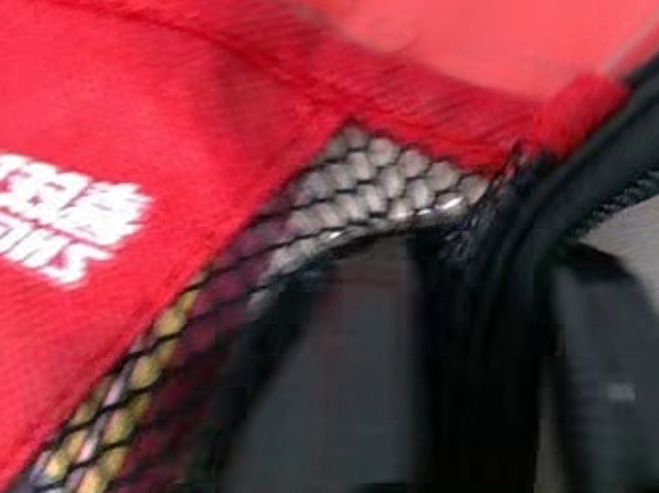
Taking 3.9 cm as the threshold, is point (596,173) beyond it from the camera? Yes.
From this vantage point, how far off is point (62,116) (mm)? 100
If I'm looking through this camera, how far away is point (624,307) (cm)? 7.4
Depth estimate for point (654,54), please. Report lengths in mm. 83
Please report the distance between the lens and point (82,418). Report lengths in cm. 8.3
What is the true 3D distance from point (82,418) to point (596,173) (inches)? 2.3
